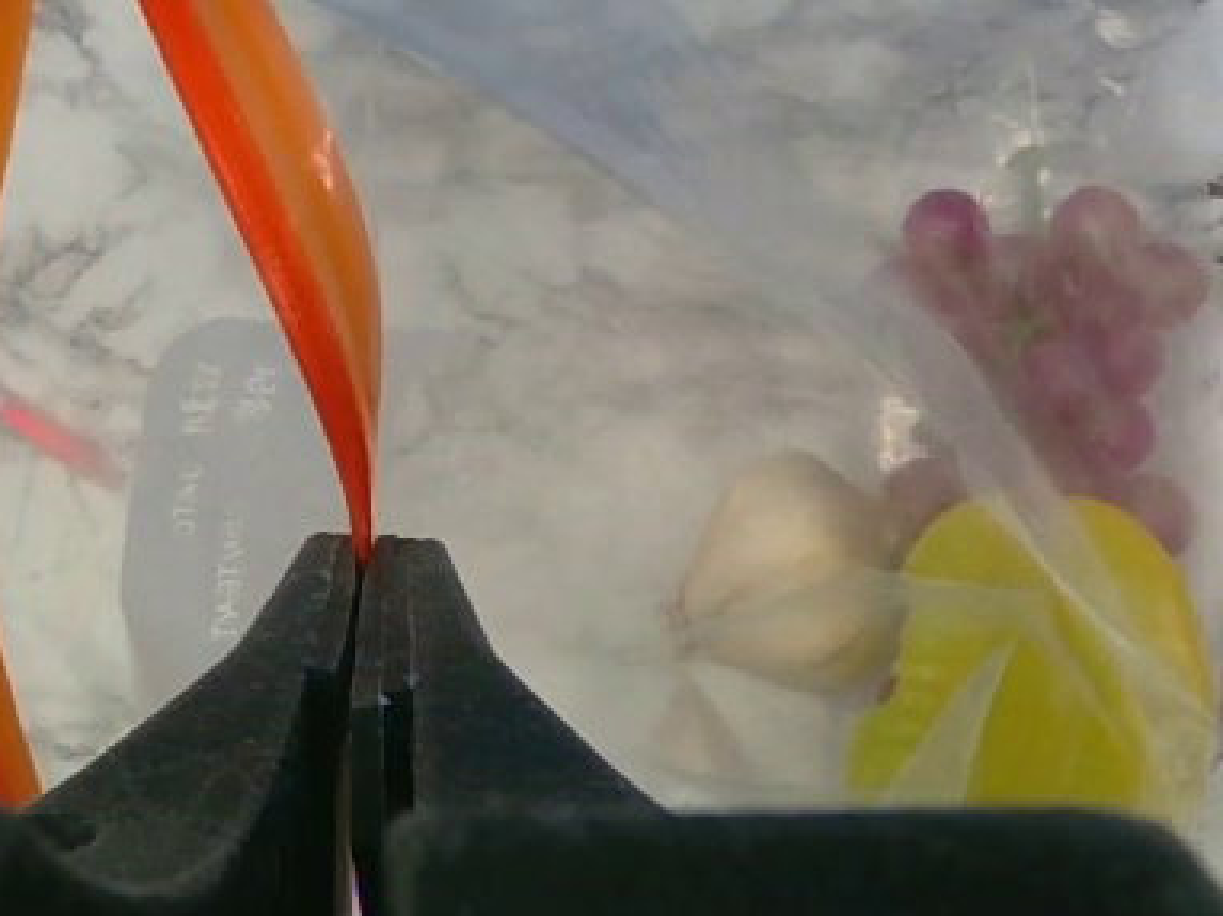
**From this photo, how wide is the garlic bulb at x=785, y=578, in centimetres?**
5

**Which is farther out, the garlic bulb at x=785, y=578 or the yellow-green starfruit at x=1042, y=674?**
garlic bulb

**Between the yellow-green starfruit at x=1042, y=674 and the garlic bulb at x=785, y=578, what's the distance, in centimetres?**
7

